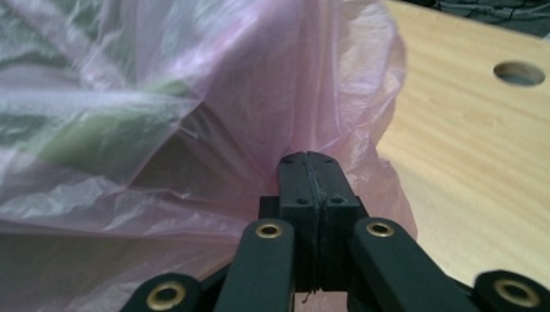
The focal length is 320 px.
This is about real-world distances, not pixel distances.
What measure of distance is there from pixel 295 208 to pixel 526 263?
0.228 m

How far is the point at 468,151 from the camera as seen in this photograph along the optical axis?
28.7cm

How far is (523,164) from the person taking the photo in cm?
26.9

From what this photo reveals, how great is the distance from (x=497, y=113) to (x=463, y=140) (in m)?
0.055

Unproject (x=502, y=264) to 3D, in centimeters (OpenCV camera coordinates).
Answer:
(16.0, 7.6, 21.7)

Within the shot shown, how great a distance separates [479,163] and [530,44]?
8.81 inches

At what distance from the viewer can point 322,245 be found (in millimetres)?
77

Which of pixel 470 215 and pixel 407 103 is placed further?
pixel 407 103

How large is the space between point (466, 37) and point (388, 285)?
462 mm

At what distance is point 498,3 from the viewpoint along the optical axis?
5.543ft

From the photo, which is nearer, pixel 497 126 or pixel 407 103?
pixel 497 126

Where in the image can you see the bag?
(263, 90)

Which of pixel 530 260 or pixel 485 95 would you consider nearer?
pixel 530 260

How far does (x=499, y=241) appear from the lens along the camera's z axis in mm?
228

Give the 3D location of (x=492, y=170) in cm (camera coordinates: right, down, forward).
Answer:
(18.9, 1.3, 26.9)

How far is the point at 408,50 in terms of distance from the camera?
0.406 meters

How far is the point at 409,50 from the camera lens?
1.331ft

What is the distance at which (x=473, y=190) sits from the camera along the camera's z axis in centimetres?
25.9
